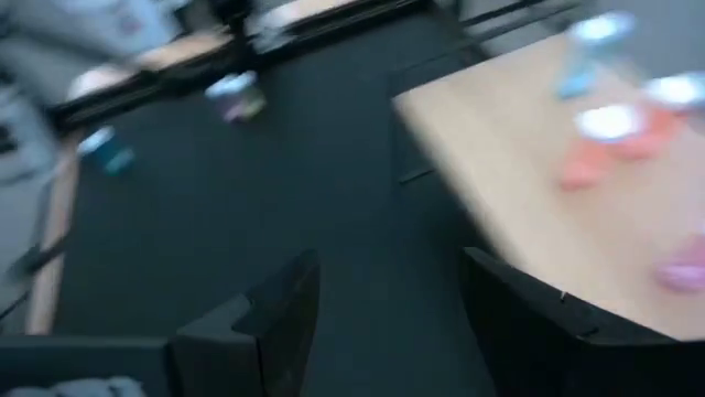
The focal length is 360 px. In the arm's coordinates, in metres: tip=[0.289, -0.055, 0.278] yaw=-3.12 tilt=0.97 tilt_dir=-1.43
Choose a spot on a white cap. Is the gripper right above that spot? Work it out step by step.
White cap: pixel (608, 122)
Spot straight below the gripper: (416, 386)
Error right in the image ≈ 0.139 m
Error up in the image ≈ 0.120 m
Image right, in the arm's axes = (cos(yaw), sin(yaw)) = (cos(-3.12), sin(-3.12)) = (-1.000, -0.022)
Image up, in the arm's axes = (-sin(yaw), cos(yaw)) = (0.022, -1.000)
Move = error right * image right + error up * image up = 0.139 * (-1.000, -0.022) + 0.120 * (0.022, -1.000) = (-0.136, -0.123) m
Target = tip + move = (0.289, -0.055) + (-0.136, -0.123) = (0.153, -0.178) m
Distance to move = sqrt((-0.136)^2 + (-0.123)^2) = 0.183 m
Lined up (within 0.02 m)? 0.183 >= 0.02, so no
